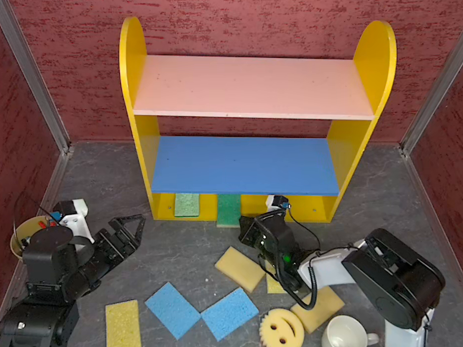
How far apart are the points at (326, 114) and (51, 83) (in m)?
0.830
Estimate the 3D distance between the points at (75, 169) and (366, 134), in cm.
88.1
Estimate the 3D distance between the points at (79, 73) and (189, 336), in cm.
79.6
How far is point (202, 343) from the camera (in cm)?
82.8
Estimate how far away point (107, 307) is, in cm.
86.2
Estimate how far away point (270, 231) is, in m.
0.732
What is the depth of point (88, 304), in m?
0.883
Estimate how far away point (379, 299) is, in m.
0.540
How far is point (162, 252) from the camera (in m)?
0.978
